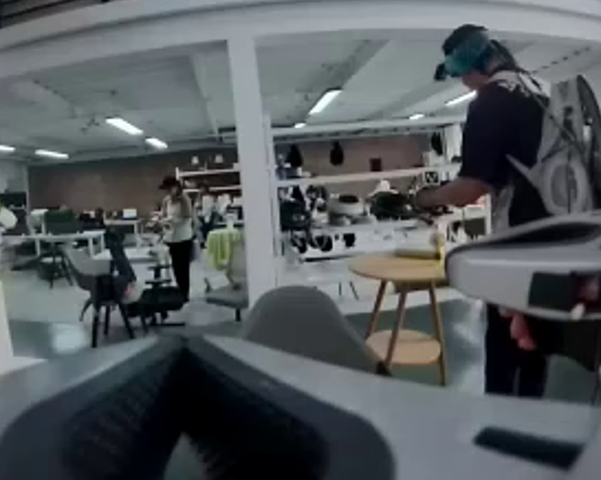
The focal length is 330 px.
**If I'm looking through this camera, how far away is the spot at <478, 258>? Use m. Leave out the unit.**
0.189

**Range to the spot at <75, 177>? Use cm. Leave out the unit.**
474.4

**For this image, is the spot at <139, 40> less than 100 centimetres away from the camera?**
No

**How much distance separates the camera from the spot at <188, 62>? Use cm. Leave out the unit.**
299.3

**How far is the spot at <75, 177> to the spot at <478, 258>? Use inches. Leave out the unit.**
239.5

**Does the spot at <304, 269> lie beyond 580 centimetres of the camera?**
No

